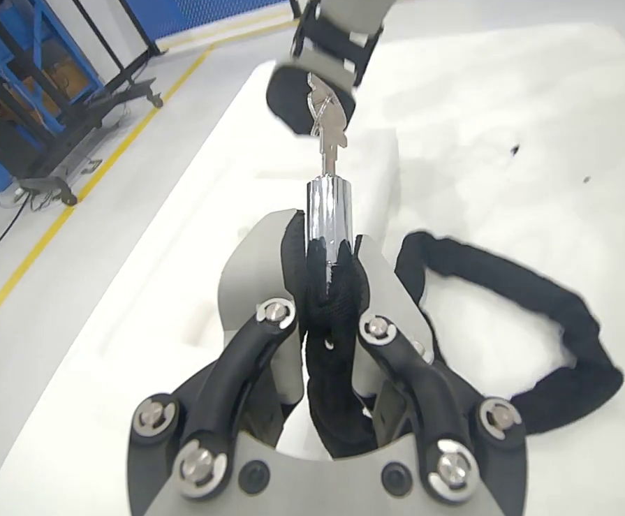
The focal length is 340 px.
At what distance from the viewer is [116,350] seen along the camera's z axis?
10.40 inches

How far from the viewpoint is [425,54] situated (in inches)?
20.21

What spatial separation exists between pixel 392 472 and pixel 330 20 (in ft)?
0.711

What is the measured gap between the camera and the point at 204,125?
6.368 feet

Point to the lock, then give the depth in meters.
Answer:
[328, 209], 0.129 meters

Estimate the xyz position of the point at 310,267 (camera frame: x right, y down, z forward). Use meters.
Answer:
(-0.001, 0.004, 0.123)

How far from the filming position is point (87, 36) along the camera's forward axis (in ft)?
8.446

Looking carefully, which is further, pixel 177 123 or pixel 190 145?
pixel 177 123

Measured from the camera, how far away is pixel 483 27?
5.625 feet

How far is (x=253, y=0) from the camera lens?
264.4 centimetres

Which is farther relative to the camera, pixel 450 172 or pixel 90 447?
pixel 450 172

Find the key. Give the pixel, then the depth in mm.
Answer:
(332, 136), 139 mm

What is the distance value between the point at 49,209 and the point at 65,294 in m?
0.813

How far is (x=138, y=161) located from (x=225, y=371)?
7.059 feet

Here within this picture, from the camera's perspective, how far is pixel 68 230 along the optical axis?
168.6 centimetres

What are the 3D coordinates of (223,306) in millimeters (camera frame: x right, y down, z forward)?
(-26, 14, 102)

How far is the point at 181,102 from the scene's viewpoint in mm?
2251

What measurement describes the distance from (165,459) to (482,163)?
37.1 centimetres

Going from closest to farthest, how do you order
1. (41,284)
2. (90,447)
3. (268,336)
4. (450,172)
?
(268,336)
(90,447)
(450,172)
(41,284)
